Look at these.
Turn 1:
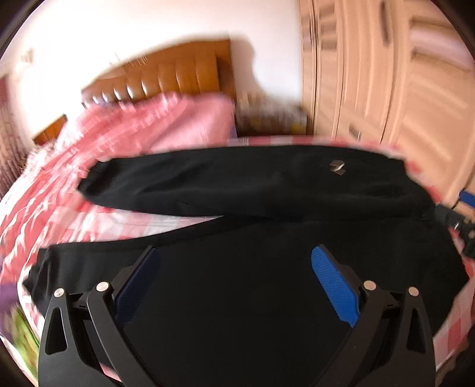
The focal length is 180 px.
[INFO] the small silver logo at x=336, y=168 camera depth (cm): 34.9
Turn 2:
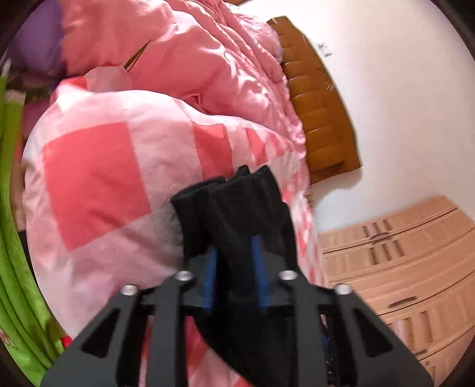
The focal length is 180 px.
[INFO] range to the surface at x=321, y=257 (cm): 56.2
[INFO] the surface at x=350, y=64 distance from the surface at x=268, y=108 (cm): 162.8
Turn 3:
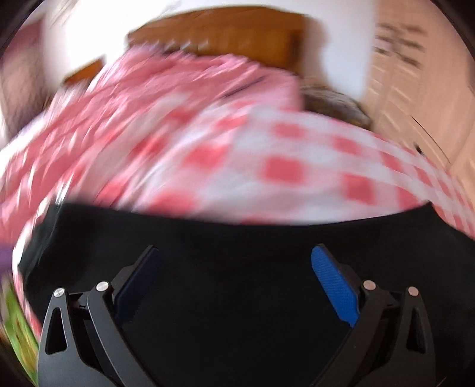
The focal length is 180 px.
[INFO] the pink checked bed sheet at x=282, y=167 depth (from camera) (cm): 24.0
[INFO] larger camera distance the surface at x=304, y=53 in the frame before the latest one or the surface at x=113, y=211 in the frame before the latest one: surface at x=304, y=53 in the frame before the latest one
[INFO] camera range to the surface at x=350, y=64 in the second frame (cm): 118.9
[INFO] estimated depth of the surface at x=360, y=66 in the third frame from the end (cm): 52.1
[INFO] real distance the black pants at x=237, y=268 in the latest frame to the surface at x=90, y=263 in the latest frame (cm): 15.1
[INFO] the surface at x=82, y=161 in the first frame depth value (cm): 57.7
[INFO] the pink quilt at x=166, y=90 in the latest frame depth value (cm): 56.2
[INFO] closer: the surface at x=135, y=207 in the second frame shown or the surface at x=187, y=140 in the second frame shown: surface at x=135, y=207 in the second frame shown
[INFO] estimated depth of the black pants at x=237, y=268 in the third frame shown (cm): 14.5
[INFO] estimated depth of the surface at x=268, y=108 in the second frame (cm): 47.7
